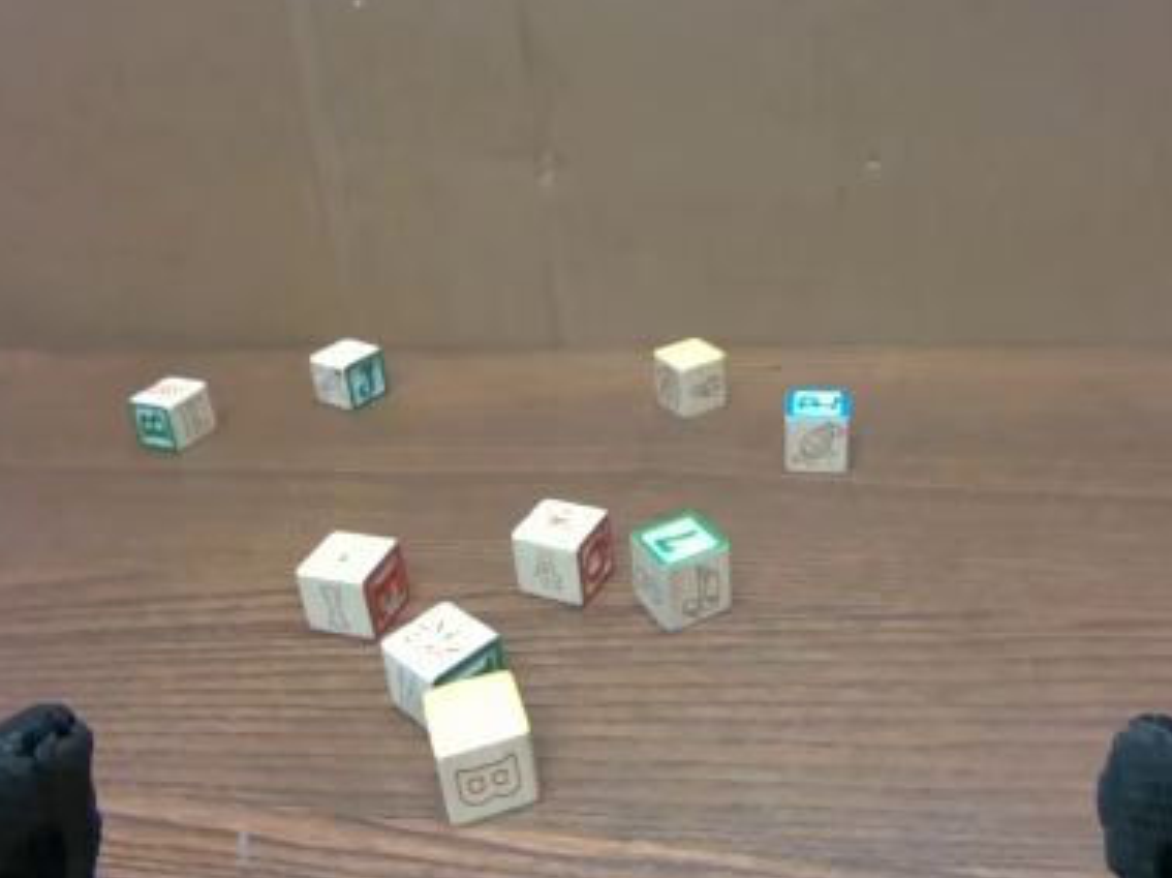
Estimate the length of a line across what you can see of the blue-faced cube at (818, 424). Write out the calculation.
Real size ≈ 3.9 cm
Opposite edges: (818, 389), (818, 470)
Size in pixels = 470 − 389 = 81 px
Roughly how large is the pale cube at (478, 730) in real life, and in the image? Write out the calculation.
Real size ≈ 4.2 cm
Opposite edges: (468, 682), (498, 815)
Size in pixels = √((498 − 468)² + (815 − 682)²) = 136 px
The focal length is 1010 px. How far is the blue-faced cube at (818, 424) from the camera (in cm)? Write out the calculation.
Depth = focal length × real size ÷ size in pixels = 1010 × 3.9 ÷ 81 = 48.6 cm
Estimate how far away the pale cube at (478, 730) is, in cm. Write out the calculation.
Depth = focal length × real size ÷ size in pixels = 1010 × 4.2 ÷ 136 = 31.2 cm
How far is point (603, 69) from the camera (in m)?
0.574
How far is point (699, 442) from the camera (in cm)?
52.6
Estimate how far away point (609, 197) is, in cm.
60.5
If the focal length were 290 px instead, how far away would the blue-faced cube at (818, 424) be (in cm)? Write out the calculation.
Depth = focal length × real size ÷ size in pixels = 290 × 3.9 ÷ 81 = 14.0 cm
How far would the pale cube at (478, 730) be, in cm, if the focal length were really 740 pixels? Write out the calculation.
Depth = focal length × real size ÷ size in pixels = 740 × 4.2 ÷ 136 = 22.9 cm
